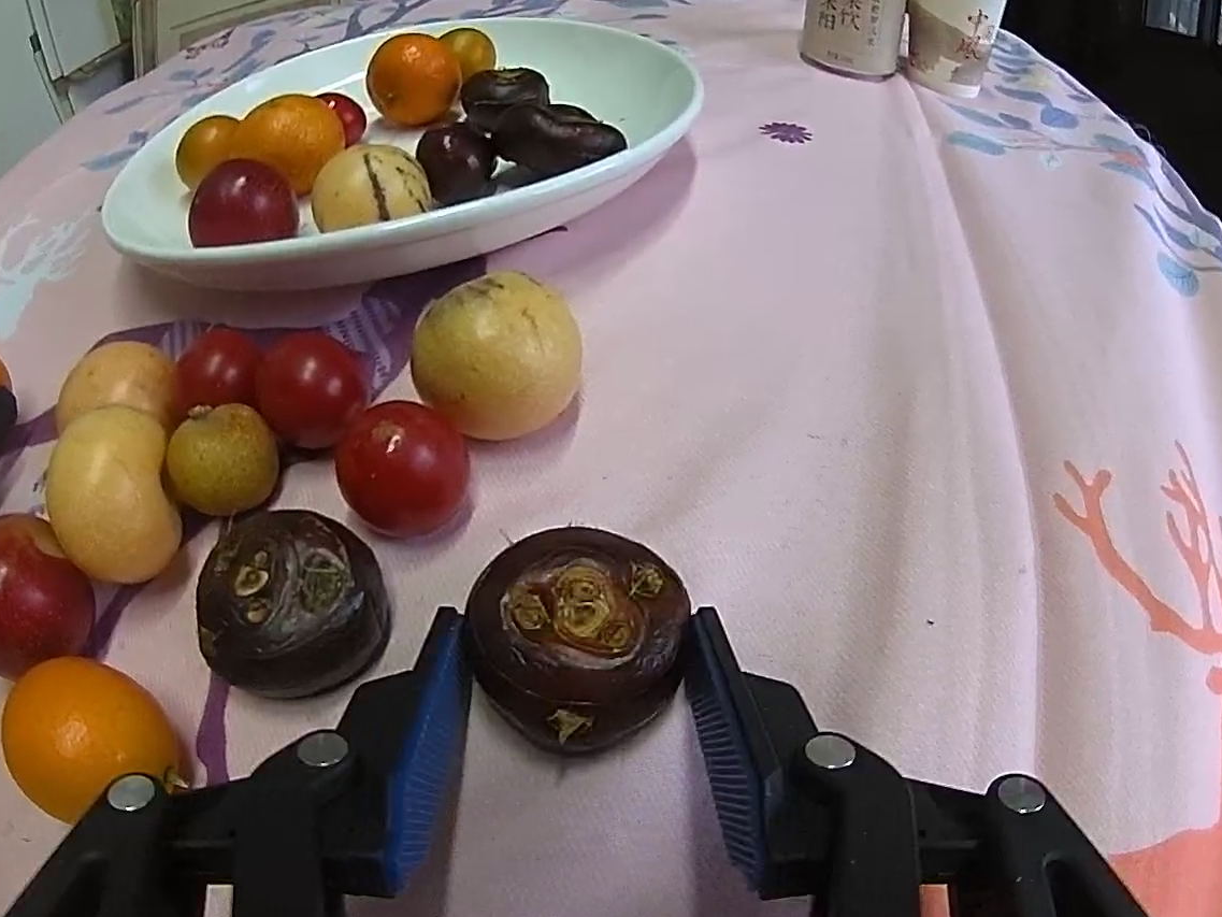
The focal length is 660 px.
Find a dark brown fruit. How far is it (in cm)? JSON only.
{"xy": [577, 619], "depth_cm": 10.7}
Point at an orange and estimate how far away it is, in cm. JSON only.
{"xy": [411, 76], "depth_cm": 24.9}
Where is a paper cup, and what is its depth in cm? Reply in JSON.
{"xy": [953, 9], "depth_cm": 28.6}
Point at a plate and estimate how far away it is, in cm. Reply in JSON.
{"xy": [631, 81], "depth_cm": 27.0}
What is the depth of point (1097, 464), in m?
0.14
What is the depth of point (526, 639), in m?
0.10
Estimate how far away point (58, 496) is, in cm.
11.7
